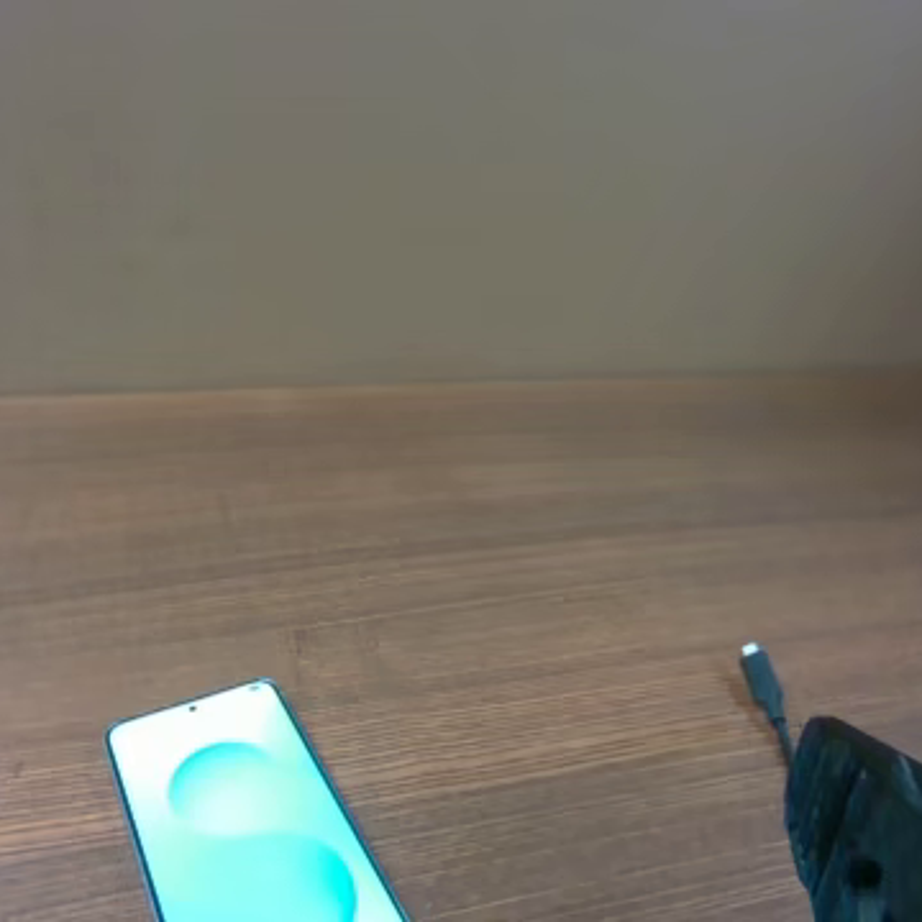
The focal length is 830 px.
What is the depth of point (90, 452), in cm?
52.6
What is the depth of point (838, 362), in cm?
76.5
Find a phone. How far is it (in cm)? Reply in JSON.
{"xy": [254, 856], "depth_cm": 27.5}
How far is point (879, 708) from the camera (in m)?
0.370
